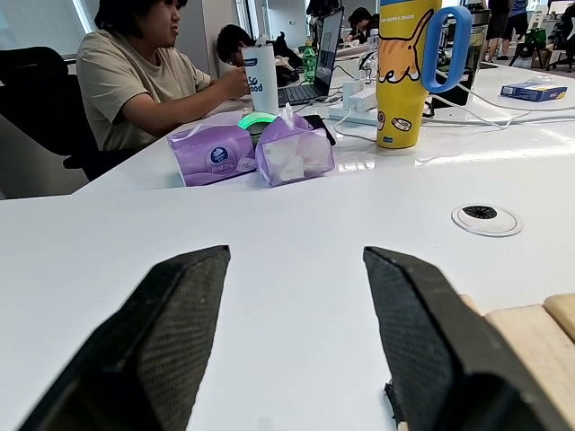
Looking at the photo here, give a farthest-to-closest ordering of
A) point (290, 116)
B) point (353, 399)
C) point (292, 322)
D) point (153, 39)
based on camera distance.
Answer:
point (153, 39) → point (290, 116) → point (292, 322) → point (353, 399)

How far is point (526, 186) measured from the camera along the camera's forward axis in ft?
1.04

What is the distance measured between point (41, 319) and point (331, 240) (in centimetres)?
25.8

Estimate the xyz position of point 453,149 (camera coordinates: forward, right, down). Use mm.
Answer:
(433, 254, -135)

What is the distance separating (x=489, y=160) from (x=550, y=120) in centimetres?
24.7

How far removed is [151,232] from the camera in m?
0.32

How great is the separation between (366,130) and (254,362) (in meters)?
0.53

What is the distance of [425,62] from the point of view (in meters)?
0.39

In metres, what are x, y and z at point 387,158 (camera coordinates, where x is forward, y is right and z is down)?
(0.436, 0.152, -0.122)

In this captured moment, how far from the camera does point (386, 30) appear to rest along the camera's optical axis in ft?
1.28

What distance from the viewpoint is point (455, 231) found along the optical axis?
0.26 metres

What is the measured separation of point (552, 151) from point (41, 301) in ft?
2.09

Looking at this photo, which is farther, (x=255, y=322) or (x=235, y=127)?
(x=235, y=127)

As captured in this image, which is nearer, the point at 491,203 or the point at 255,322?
the point at 255,322

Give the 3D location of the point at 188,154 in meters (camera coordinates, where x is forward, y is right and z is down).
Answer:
(0.408, -0.157, -0.120)

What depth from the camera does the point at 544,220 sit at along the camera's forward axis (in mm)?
260

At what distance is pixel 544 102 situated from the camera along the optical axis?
0.59 metres

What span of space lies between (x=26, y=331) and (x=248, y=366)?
189 millimetres

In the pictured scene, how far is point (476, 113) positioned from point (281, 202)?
0.51 meters

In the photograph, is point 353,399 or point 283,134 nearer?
point 353,399

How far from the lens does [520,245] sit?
235mm

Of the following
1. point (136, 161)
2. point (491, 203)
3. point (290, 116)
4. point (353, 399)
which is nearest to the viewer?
point (353, 399)

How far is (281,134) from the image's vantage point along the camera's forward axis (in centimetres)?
36.4
